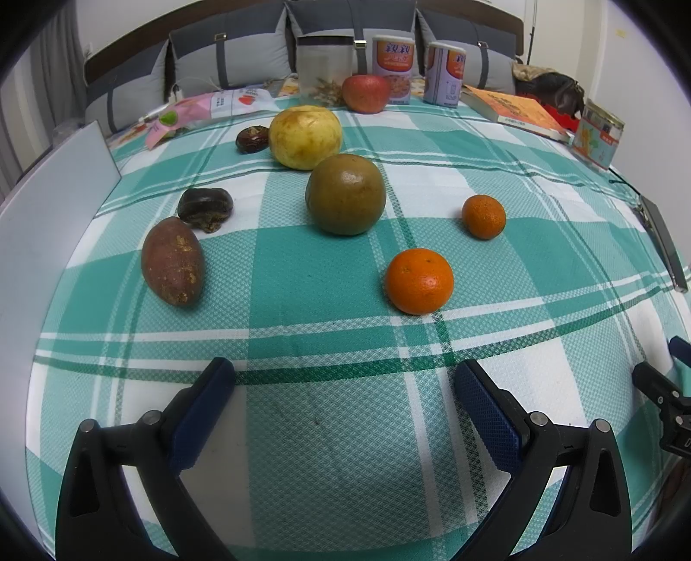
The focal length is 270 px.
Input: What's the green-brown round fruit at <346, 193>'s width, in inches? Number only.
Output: 2
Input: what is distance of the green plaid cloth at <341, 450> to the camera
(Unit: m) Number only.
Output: 0.09
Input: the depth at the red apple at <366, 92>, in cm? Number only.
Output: 28
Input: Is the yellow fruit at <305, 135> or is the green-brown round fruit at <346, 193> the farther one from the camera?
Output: yellow fruit
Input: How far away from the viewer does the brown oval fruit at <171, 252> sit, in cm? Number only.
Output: 11
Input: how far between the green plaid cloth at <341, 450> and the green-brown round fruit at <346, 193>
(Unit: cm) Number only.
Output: 12
